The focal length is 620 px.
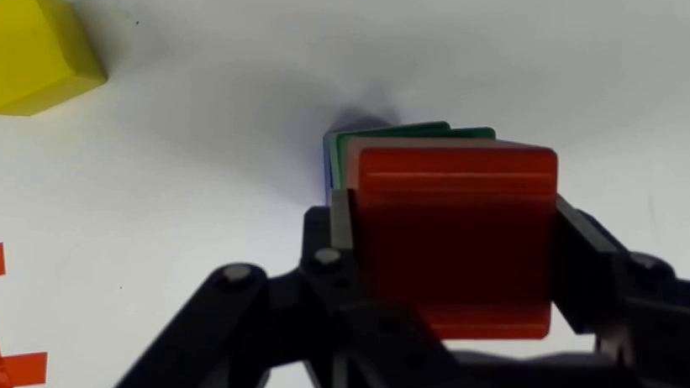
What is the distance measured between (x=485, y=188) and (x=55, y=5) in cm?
25.4

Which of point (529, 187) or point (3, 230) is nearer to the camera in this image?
point (529, 187)

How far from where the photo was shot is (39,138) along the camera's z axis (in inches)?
13.39

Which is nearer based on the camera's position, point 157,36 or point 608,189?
point 157,36

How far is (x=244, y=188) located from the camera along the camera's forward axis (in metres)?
0.353

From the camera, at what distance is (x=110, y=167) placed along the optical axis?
345mm

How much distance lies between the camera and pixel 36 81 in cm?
28.8

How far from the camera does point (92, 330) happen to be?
35.3 cm

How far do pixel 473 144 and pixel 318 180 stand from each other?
0.201 meters

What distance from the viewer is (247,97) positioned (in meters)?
0.347

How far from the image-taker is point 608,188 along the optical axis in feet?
1.219

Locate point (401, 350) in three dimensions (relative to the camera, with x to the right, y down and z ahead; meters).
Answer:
(0.009, 0.024, 0.095)

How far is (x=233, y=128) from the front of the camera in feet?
1.144

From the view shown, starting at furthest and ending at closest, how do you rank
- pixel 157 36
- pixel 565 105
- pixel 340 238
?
pixel 565 105 > pixel 157 36 > pixel 340 238

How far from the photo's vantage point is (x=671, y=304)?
109 mm

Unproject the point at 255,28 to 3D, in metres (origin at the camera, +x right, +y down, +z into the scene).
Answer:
(-0.051, -0.094, 0.344)

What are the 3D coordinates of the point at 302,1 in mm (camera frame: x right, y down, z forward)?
(-24, -110, 345)

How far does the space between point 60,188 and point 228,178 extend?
92 mm

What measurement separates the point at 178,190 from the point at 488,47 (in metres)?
0.197

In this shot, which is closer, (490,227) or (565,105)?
(490,227)

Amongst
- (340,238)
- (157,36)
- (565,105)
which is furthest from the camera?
(565,105)

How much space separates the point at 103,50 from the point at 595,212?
11.84 inches

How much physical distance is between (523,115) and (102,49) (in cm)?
24.4
